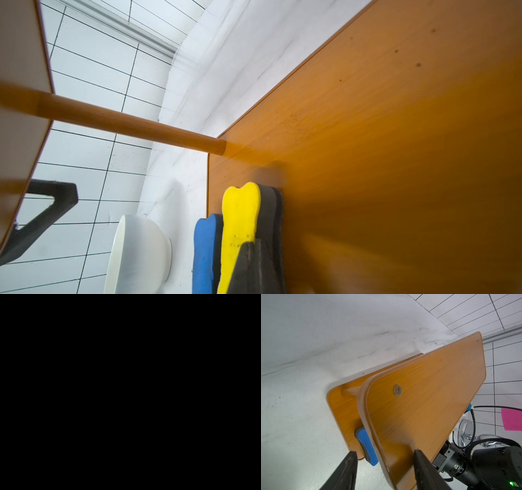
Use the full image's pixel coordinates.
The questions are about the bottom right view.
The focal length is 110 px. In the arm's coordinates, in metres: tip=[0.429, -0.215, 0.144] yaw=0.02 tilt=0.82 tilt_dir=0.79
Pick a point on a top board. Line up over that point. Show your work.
Top board: pixel (431, 396)
Spot straight below the gripper: (339, 427)
Offset right in the picture ≈ 0.050 m
Offset up in the picture ≈ 0.048 m
Picture right, in the arm's axes = (cos(yaw), sin(yaw)) = (cos(0.02), sin(0.02)) = (1.000, 0.020)
Picture up, in the arm's axes = (-sin(yaw), cos(yaw)) = (-0.020, 1.000)
Move = offset right · picture right + offset up · picture up = 0.050 · (1.000, 0.020) + 0.048 · (-0.020, 1.000) = (0.049, 0.049) m
Goal = tip + move = (0.429, -0.215) + (0.049, 0.049) = (0.478, -0.166) m
Distance to move = √(0.049² + 0.049²) = 0.069 m
Lined up already (within 0.02 m)? 0.069 ≥ 0.02, so no
